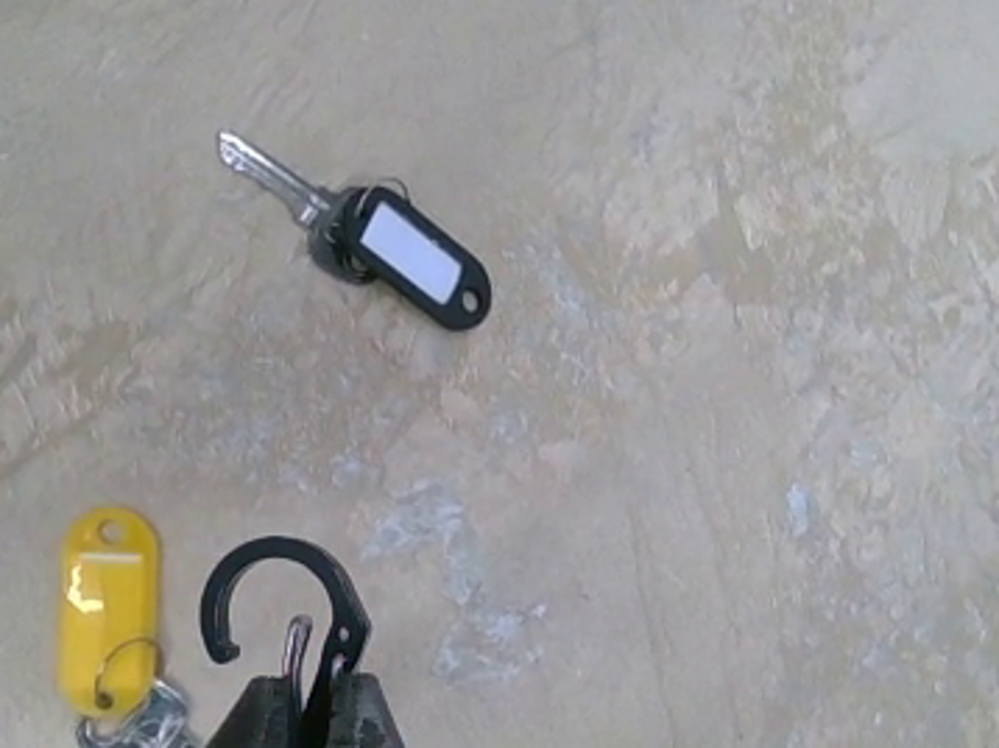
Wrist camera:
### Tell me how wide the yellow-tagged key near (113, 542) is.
22 mm

